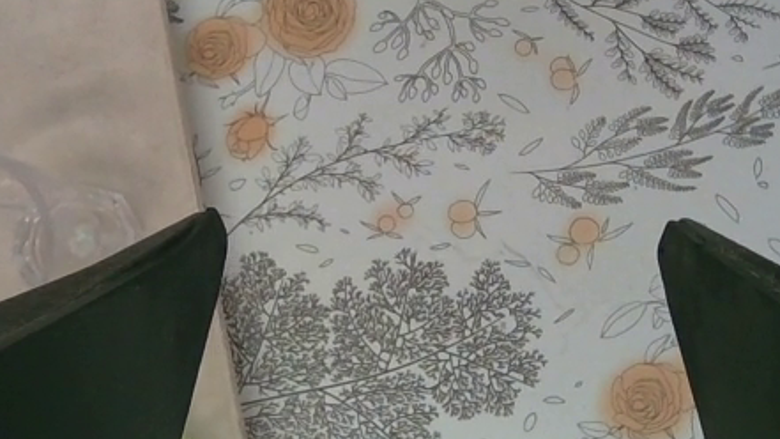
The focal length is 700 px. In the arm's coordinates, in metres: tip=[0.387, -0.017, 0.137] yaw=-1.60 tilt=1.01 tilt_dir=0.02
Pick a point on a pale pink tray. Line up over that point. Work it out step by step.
Pale pink tray: pixel (23, 22)
Spot straight below the gripper: (472, 237)
Gap right in the picture ≈ -0.188 m
Gap up in the picture ≈ 0.089 m
Picture right, in the arm's axes = (cos(yaw), sin(yaw)) = (cos(-1.60), sin(-1.60)) = (-0.029, -1.000)
Picture up, in the arm's axes = (-sin(yaw), cos(yaw)) = (1.000, -0.029)
Move = gap right · picture right + gap up · picture up = -0.188 · (-0.029, -1.000) + 0.089 · (1.000, -0.029) = (0.094, 0.185) m
Goal = tip + move = (0.387, -0.017) + (0.094, 0.185) = (0.481, 0.168) m
Distance to move = √(0.094² + 0.185²) = 0.208 m
Lined up before the move (within 0.02 m)? 0.208 ≥ 0.02, so no
